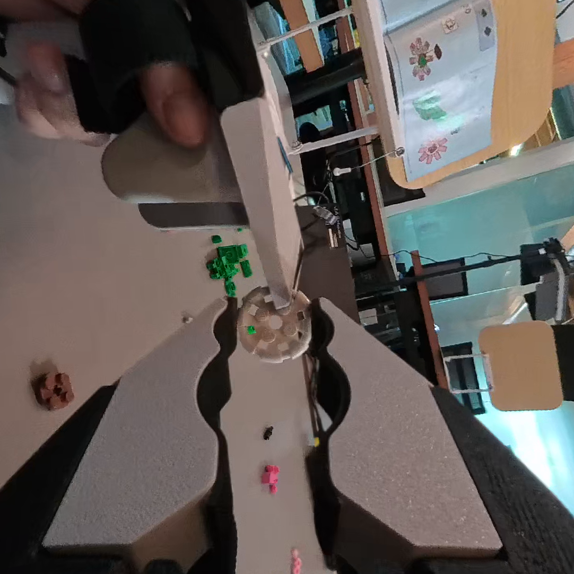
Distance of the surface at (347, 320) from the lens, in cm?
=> Depth: 12 cm.
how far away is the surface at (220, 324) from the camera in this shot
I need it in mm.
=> Close to 118 mm.
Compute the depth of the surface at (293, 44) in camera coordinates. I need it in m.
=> The camera is 3.17 m from the surface at (293, 44).
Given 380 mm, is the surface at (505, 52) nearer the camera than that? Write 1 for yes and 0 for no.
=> 0
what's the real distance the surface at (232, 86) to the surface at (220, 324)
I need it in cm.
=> That's roughly 7 cm.
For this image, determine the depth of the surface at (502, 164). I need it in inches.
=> About 157 in.
